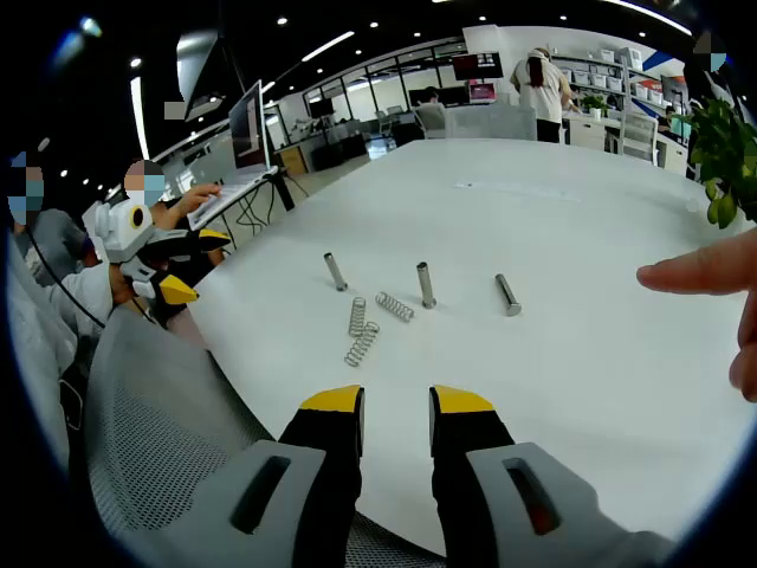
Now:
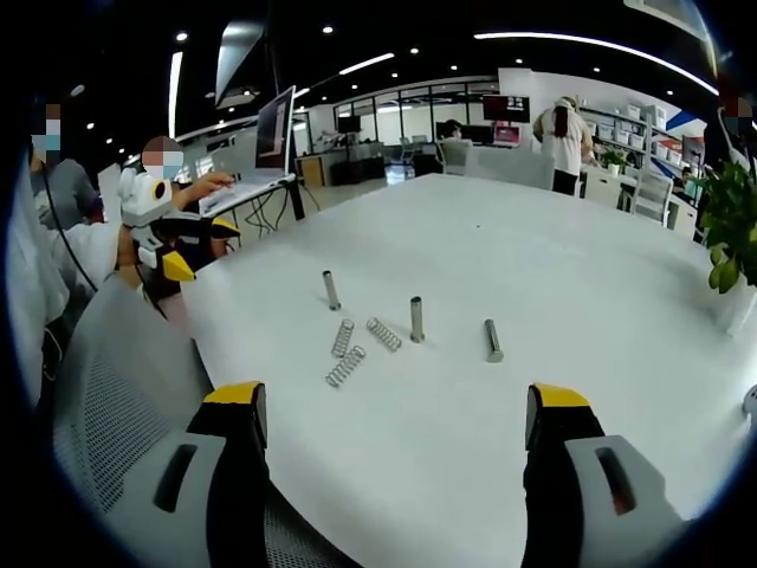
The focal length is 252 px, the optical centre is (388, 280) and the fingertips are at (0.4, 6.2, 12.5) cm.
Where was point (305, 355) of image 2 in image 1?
[321, 341]
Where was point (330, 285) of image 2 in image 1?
[333, 267]
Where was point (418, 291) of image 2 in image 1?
[422, 257]
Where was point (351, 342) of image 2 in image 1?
[365, 319]
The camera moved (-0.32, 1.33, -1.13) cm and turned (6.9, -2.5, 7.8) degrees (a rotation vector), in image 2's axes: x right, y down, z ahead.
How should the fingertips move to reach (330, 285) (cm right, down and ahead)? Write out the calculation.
Match in image 1: (333, 267)
Lens distortion: too large to triangulate
Estimated depth ≈ 32.4 cm
Right of the camera = (x − centre x) × depth ÷ focal length = (330 − 388) × 32.4 ÷ 252 = -7.5 cm
Down from the camera = (y − centre y) × depth ÷ focal length = (285 − 280) × 32.4 ÷ 252 = 0.6 cm
From the fingertips = (right, down, depth) − fingertips = (-7.5, 0.6, 32.4) − (0.4, 6.2, 12.5) = (-7.9, -5.6, 19.9) cm
Between the fingers? no
